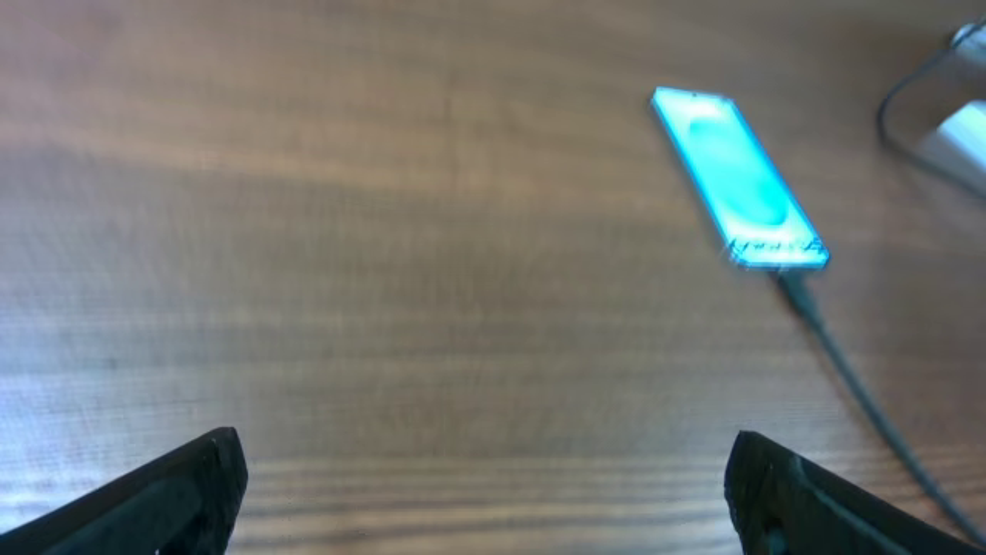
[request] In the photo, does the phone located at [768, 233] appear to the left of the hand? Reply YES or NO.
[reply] NO
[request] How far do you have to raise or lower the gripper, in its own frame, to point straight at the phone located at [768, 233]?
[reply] down: 1.1 in
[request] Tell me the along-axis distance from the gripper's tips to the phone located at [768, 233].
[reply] 7.5 in
